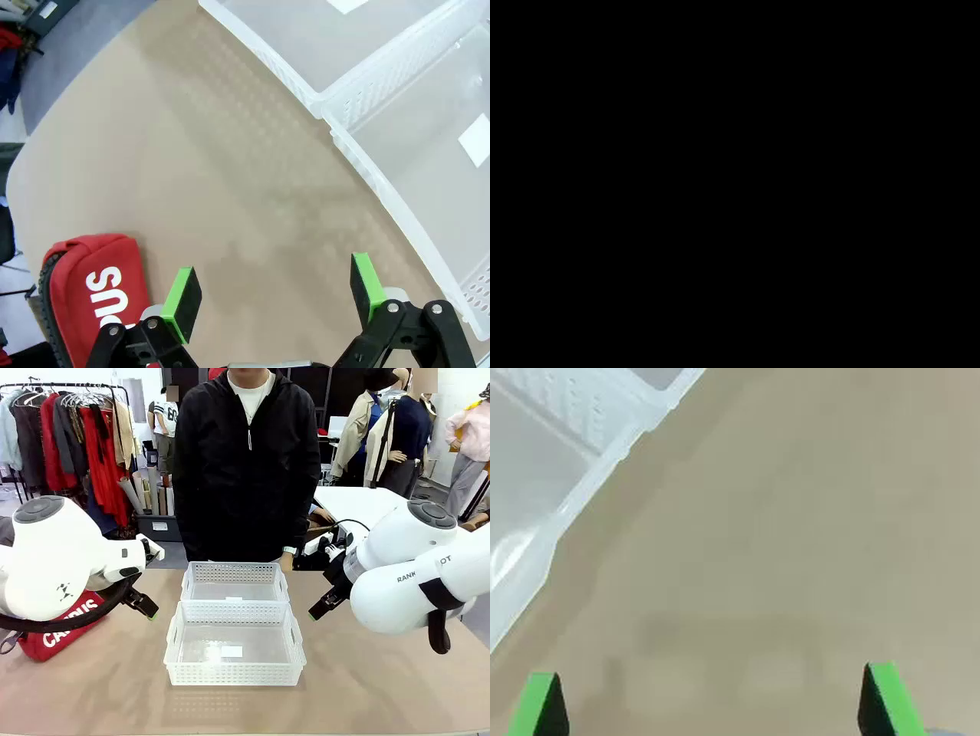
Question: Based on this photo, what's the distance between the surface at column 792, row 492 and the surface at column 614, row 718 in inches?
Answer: approximately 5.6in

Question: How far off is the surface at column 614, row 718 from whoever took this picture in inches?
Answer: approximately 9.9in

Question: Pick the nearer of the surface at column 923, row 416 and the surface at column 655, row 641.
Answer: the surface at column 655, row 641

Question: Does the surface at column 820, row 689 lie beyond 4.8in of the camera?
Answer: yes

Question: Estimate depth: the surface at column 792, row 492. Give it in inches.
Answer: approximately 11.0in

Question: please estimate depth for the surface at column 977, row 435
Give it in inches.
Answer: approximately 12.1in

